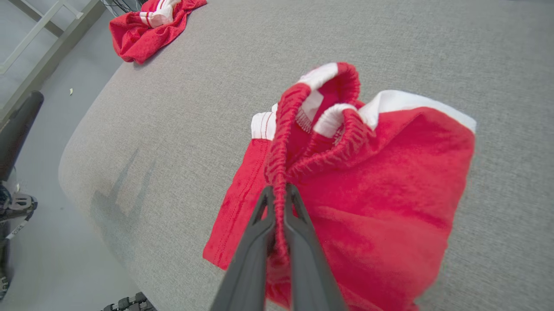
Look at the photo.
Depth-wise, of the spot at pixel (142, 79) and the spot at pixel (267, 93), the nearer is the spot at pixel (267, 93).
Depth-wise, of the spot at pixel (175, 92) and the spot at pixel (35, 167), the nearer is the spot at pixel (175, 92).
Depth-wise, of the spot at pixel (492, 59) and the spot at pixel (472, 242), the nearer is the spot at pixel (472, 242).
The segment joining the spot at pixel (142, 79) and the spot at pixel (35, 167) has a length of 64.7 in.
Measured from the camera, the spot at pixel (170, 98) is 12.7 in away.
